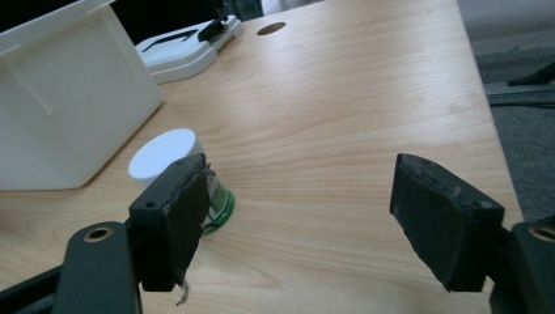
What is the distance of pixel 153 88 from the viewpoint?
336mm

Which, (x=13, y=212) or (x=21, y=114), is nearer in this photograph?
(x=21, y=114)

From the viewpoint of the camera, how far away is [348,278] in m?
0.126

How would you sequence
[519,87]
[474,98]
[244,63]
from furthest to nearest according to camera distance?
1. [519,87]
2. [244,63]
3. [474,98]

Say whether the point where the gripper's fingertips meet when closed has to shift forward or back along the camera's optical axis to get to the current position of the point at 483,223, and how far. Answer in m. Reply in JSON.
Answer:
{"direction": "back", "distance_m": 0.049}

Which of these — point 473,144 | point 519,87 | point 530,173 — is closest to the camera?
point 473,144

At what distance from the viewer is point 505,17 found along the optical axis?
1.025 m

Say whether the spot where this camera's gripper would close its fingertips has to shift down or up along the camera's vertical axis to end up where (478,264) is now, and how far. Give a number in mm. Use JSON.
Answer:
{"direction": "down", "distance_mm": 19}

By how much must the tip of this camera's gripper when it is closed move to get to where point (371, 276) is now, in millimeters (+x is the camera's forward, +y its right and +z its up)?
(11, 32, -46)

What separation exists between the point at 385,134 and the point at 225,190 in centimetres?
11.1

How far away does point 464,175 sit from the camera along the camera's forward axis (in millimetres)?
145

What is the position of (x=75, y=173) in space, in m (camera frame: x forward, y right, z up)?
(0.255, -0.182, -0.015)

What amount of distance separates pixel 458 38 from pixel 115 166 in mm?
340

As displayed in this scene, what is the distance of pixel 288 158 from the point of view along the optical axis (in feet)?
0.660

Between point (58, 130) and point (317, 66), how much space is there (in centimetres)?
24.8

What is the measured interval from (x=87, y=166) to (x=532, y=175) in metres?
0.884

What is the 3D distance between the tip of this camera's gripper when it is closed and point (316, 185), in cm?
6.4

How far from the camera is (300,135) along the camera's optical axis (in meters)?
0.218

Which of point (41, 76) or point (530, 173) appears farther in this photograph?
point (530, 173)

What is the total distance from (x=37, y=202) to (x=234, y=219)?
23.2 centimetres

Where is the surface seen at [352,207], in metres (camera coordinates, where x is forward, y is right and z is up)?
(0.153, 0.041, -0.027)

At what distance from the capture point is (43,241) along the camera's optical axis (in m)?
0.224

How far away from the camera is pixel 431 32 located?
27.6 centimetres

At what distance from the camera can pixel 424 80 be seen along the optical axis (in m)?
0.219

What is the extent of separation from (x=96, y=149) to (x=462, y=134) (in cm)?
30.1

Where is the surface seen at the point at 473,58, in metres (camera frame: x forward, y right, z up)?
(0.221, 0.154, 0.077)

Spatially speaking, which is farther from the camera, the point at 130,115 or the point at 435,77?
the point at 130,115
